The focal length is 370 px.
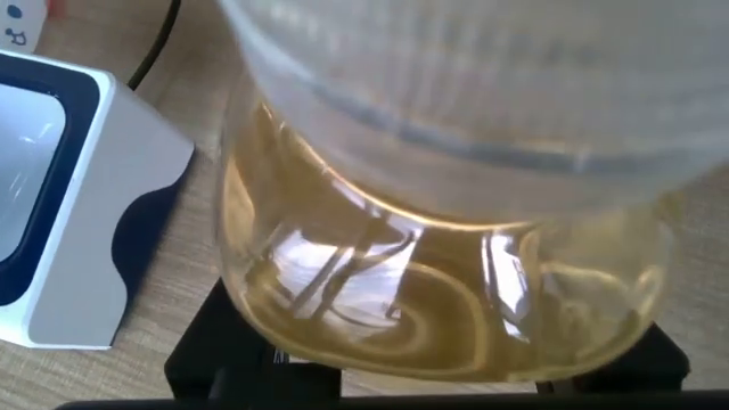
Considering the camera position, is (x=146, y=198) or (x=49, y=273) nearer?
(x=49, y=273)

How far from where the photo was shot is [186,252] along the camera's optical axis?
7.32 inches

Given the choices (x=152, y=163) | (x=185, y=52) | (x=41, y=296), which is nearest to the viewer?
(x=41, y=296)

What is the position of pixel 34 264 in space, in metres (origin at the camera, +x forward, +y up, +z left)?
(0.135, -0.022, 0.119)

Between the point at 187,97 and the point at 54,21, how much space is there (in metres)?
0.117

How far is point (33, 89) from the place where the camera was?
0.145 metres

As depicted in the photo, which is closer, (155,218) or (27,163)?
(27,163)

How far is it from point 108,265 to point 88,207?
30 mm

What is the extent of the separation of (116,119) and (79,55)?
12.9 centimetres

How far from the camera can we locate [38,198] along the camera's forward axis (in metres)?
0.136

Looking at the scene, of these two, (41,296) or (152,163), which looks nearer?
(41,296)

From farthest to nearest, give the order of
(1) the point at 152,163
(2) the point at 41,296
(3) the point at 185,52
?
1. (3) the point at 185,52
2. (1) the point at 152,163
3. (2) the point at 41,296

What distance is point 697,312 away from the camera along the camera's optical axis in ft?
0.557

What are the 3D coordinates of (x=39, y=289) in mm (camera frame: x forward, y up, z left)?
(136, -32, 118)

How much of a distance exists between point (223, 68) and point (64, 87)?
96 mm

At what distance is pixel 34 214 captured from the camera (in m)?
0.136

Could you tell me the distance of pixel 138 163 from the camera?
0.167 meters

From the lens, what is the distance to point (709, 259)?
0.579ft

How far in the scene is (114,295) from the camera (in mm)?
168

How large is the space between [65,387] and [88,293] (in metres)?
0.048

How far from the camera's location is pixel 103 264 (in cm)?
16.0

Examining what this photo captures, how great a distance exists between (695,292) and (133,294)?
0.265m

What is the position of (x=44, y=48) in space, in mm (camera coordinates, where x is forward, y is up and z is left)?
(236, 98, 201)
